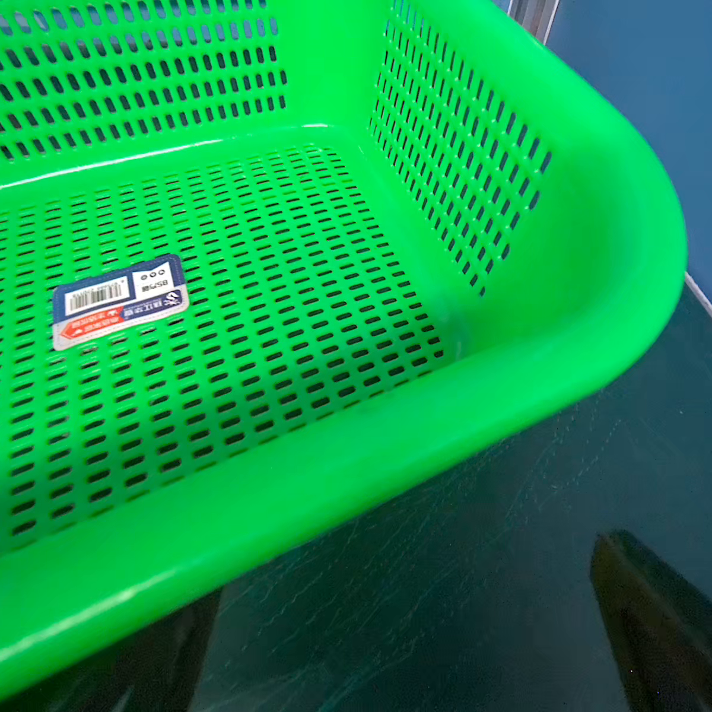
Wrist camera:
What's the straight-line gap from fingertip to the label located at (101,305)? (Unit: metres) -> 0.185 m.
